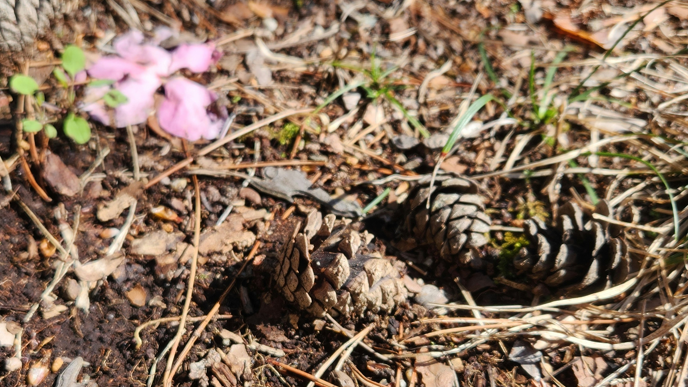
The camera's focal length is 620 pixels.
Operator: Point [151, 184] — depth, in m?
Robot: 0.249 metres
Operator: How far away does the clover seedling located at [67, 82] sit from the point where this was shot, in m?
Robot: 0.246 metres
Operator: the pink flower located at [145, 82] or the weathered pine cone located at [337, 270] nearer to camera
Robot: the weathered pine cone
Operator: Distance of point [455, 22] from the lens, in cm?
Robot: 32.0 centimetres
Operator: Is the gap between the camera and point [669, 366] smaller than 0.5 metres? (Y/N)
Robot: Y
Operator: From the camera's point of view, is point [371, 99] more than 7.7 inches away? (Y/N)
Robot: Y
